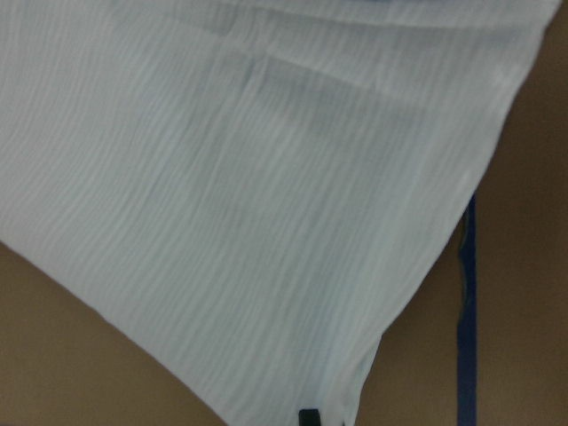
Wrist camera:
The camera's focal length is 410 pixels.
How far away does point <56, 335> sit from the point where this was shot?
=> 254 mm
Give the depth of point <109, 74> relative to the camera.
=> 262 mm
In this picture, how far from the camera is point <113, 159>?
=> 258 mm
